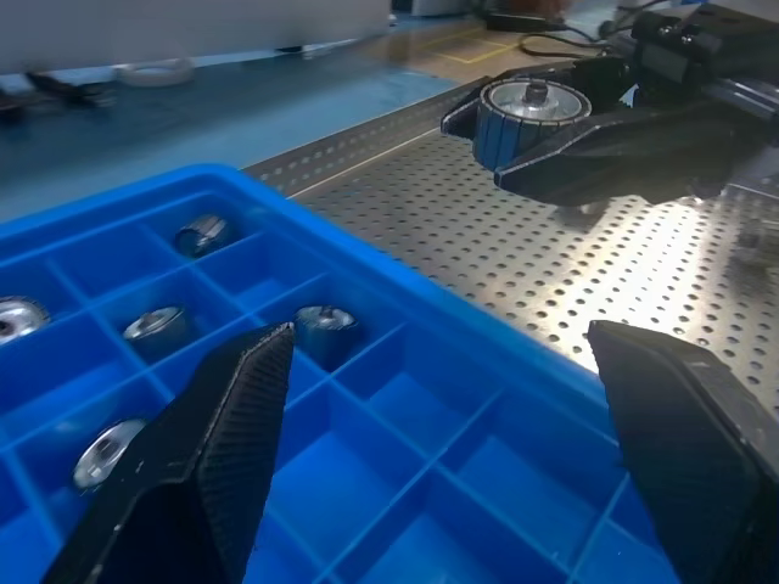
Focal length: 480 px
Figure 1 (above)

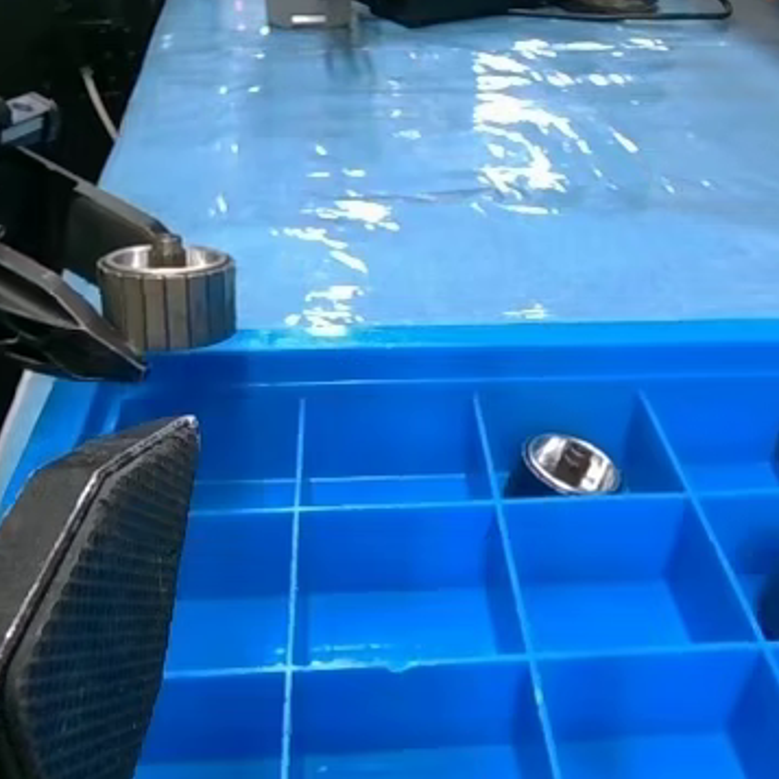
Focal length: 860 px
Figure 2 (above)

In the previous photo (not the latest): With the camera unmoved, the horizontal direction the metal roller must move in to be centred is left.
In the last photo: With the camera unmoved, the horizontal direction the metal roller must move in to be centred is right.
